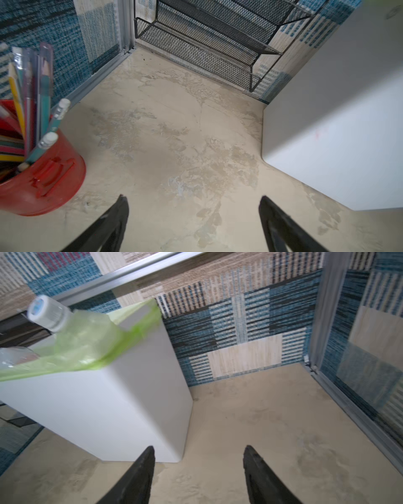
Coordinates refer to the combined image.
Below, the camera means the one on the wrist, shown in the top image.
Relative to my fingertips, how far to the side is the bin at 338,130, in centimeters? Positive means right. 23.0
Relative to my fingertips, how far to the side is the red pencil cup at 44,179, in centimeters? Use signs: + is right. -14.8
Given the gripper's current pointing direction, how far ahead of the fingertips is the red pencil cup at 44,179, in centimeters? 3.7
Depth of the bin at 338,130 from the viewer, in centimeters? 22.5
